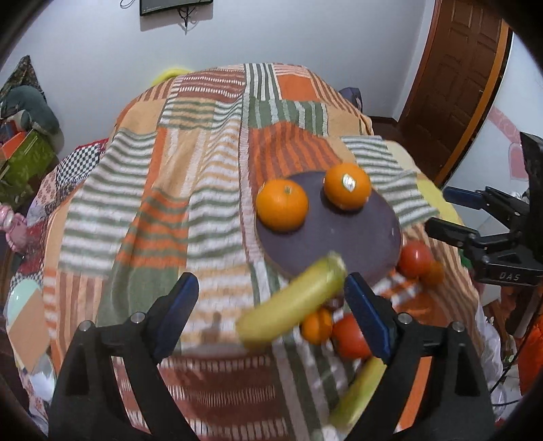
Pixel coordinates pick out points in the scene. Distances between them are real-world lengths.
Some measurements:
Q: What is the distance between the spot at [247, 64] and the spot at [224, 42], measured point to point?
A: about 64.5 cm
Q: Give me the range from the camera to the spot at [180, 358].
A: about 14.9 cm
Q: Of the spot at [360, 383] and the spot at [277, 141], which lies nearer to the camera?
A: the spot at [360, 383]
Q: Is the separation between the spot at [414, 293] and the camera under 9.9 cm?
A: no
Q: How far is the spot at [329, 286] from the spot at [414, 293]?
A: about 14.2 cm
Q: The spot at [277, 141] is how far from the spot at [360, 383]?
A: about 37.6 cm
